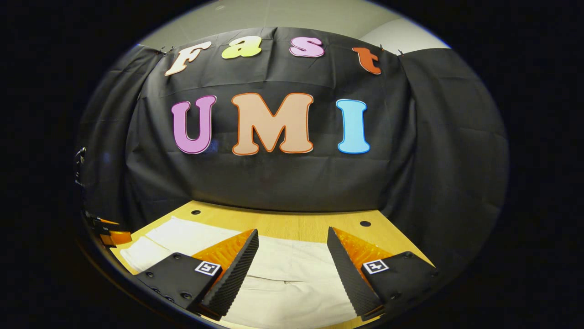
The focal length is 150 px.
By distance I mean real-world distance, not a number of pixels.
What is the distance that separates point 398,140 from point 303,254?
0.78 meters

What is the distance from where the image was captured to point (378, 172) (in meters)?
0.66

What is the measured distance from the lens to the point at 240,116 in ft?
1.76

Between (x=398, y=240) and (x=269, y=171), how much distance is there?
619 millimetres

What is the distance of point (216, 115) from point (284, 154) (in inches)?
13.81

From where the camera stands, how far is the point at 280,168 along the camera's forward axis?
0.62 metres

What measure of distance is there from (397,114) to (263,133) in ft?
2.35

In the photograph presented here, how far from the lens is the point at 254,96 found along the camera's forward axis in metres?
0.53

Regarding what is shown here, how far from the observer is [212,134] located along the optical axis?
1.761 feet

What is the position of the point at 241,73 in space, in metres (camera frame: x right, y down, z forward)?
(-0.230, -0.481, 0.498)

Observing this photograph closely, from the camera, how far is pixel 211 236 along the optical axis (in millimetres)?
386

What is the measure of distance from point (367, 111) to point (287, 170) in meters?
0.51

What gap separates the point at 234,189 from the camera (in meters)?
0.62

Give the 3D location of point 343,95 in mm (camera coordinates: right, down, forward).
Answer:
(239, -386, 579)

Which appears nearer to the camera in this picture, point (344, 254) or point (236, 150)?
point (344, 254)

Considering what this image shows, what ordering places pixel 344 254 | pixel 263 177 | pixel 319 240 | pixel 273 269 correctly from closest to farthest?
1. pixel 344 254
2. pixel 273 269
3. pixel 319 240
4. pixel 263 177

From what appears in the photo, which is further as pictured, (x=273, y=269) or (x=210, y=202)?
(x=210, y=202)

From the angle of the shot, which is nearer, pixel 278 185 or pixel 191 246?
pixel 191 246

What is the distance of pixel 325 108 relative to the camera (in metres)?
0.58

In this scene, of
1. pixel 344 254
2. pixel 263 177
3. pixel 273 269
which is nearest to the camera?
pixel 344 254

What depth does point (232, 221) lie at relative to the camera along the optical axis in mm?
529

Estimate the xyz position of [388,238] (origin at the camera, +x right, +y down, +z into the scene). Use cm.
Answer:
(36.3, 29.9, 40.0)

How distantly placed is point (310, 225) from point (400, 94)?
951 millimetres
